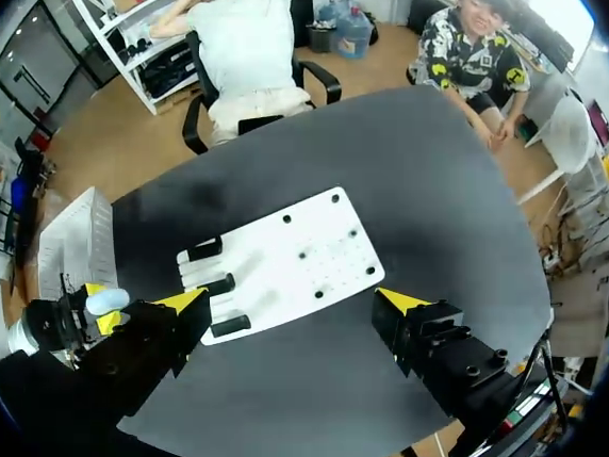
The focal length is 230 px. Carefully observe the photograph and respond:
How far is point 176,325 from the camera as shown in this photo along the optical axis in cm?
7.0

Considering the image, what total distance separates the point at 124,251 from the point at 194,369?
272 mm

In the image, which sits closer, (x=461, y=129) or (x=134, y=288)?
(x=134, y=288)

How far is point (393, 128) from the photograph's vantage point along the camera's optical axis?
1.274 ft

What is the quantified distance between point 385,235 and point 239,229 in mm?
228

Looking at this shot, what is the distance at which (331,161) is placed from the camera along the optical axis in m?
0.38

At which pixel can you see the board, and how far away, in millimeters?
[291,254], 328 millimeters

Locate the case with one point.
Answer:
(107, 302)

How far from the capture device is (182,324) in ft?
0.25

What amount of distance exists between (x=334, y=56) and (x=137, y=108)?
196.5 centimetres

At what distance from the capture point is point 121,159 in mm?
1368

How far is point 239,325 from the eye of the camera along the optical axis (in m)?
0.29

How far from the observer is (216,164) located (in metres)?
0.39

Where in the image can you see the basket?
(69, 245)

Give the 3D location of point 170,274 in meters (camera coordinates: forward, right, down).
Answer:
(0.338, -0.231, 0.083)

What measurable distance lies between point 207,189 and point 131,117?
2141mm

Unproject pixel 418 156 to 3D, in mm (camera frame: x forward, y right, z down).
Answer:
(369, 216, -133)

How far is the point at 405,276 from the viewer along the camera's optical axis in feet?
1.03

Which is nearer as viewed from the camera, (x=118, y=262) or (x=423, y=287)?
(x=423, y=287)

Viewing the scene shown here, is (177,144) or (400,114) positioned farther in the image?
(177,144)
